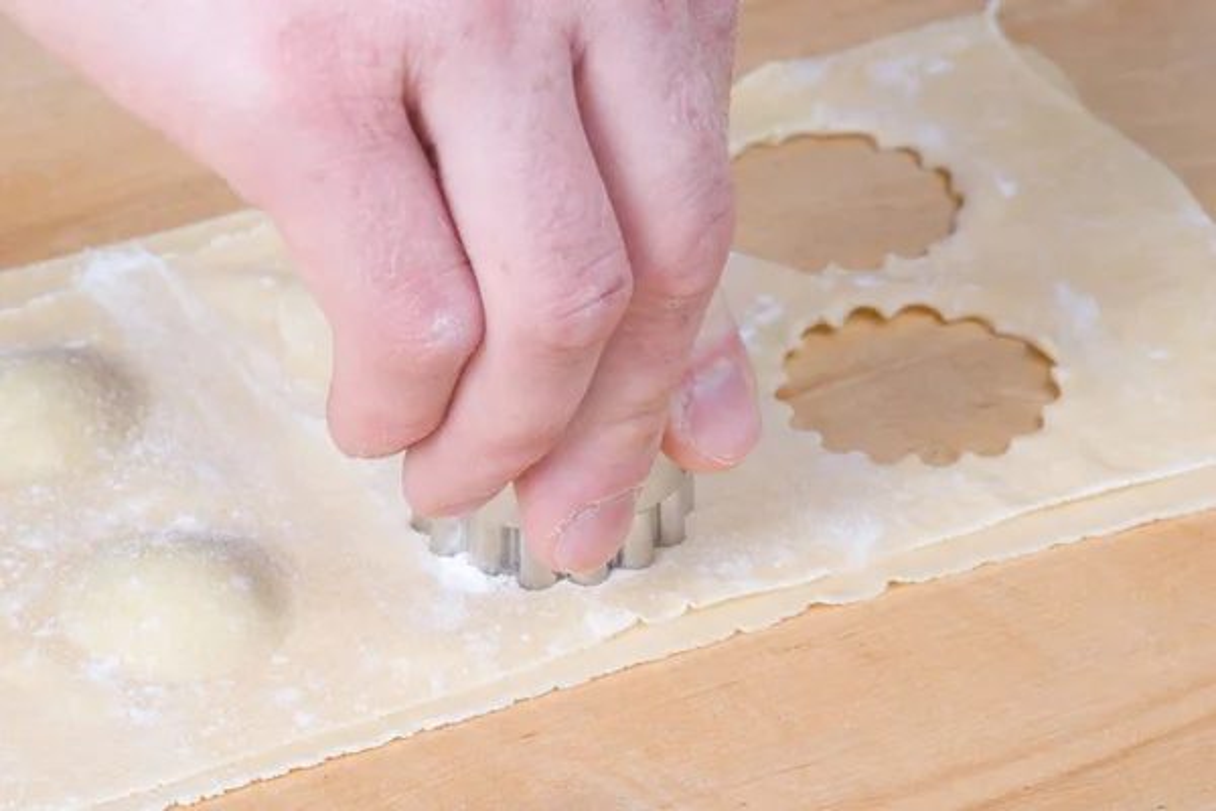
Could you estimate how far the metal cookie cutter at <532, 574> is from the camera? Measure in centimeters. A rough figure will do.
47 cm
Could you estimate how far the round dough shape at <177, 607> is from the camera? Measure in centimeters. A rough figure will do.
46 cm
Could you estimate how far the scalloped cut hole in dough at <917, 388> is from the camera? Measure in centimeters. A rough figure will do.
52 cm
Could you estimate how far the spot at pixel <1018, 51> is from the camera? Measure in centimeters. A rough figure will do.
60 cm
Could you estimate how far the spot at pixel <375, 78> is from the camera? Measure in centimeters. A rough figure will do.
38 cm
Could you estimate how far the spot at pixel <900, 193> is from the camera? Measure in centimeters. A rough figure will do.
57 cm
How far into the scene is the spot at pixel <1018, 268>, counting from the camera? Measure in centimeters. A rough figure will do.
54 cm
